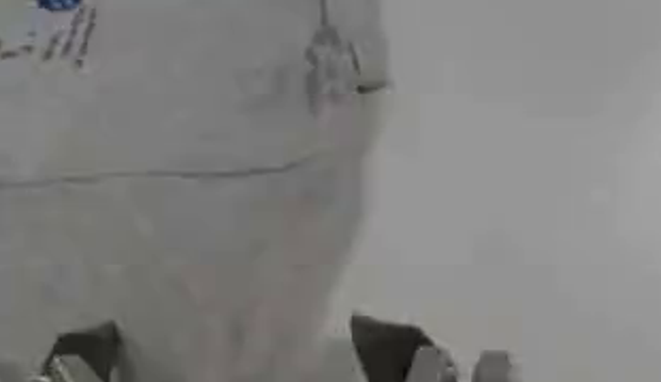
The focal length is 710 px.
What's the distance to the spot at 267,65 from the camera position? 15.9 in from the camera.
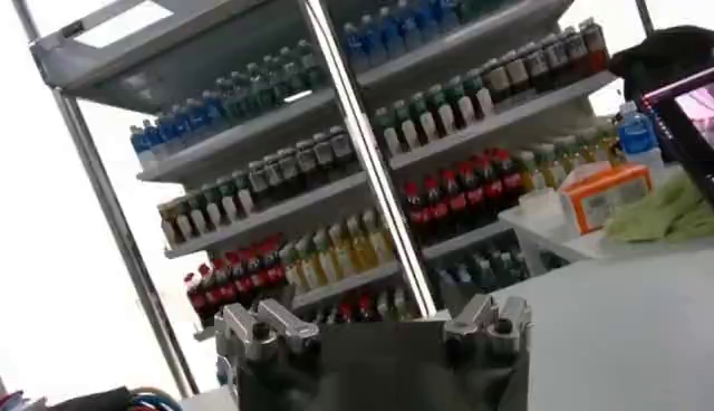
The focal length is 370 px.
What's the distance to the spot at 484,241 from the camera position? 58.9 in from the camera.
